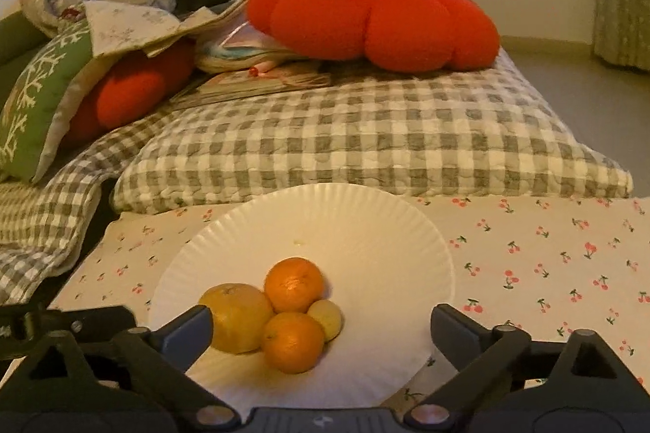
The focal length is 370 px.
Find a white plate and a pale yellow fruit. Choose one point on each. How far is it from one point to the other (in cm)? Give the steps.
White plate: at (386, 263), depth ~ 25.8 cm
Pale yellow fruit: at (241, 310), depth ~ 21.2 cm
Gap in the image plane ~ 9.7 cm
Depth gap = 25.8 - 21.2 = 4.6 cm
Distance = sqrt(gap in the image plane**2 + depth gap**2) = sqrt(9.7**2 + 4.6**2) = 10.7 cm
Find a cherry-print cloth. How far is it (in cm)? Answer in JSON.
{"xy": [628, 270], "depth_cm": 22.2}
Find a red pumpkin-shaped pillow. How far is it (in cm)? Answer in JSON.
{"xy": [396, 18], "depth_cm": 36.3}
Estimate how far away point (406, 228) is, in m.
0.259
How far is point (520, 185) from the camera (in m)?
0.308
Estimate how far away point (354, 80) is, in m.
0.437
